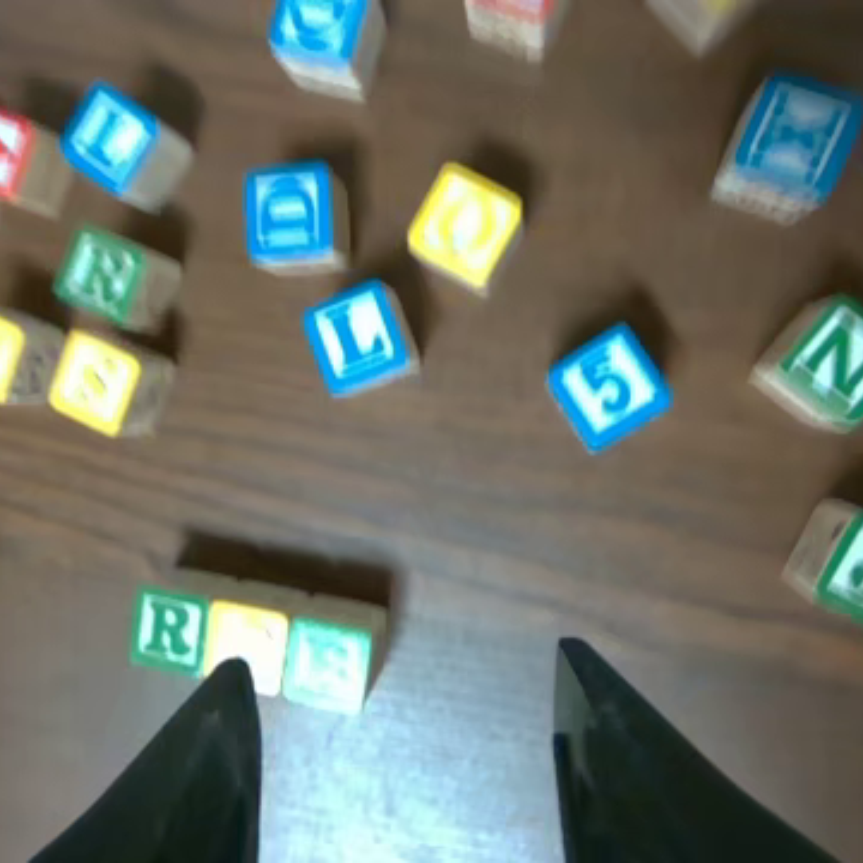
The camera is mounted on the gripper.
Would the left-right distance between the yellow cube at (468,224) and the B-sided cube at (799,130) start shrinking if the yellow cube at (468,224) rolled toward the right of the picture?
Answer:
yes
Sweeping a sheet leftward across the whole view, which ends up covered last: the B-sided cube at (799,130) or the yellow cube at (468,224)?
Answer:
the yellow cube
